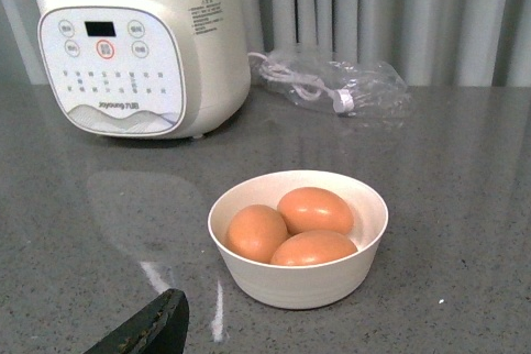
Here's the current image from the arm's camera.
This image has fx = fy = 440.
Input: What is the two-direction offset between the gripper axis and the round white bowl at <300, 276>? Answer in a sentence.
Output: It's 0.021m to the left and 0.092m down in the gripper's frame.
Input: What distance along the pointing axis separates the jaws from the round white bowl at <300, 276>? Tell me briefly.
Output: Looks like 0.120m.
